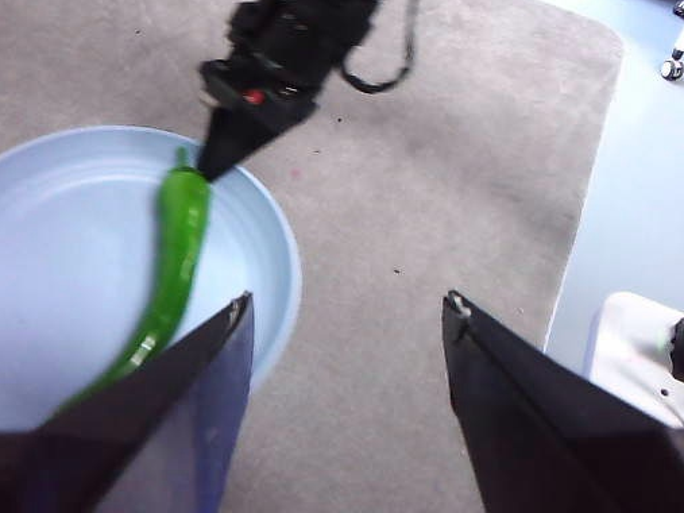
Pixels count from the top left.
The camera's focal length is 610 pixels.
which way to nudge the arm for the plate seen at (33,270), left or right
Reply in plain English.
The side of the gripper that the plate seen at (33,270) is on is the left.
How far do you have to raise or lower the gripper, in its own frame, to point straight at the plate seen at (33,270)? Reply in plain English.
The TCP, moving up or down in gripper coordinates to center on the plate seen at (33,270), needs to go 8 cm down.
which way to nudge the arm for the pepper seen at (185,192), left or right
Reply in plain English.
The side of the gripper that the pepper seen at (185,192) is on is the left.
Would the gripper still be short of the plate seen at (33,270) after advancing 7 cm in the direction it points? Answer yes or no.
yes
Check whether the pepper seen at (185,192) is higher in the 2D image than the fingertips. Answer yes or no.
Yes.
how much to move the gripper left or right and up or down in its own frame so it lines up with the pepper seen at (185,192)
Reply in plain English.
To line the gripper up with the pepper seen at (185,192) in its own frame, it should move 9 cm left and 5 cm down.
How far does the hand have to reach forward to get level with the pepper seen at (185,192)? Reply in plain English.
For the fingertips to be even with the pepper seen at (185,192), the arm must advance 21 cm.
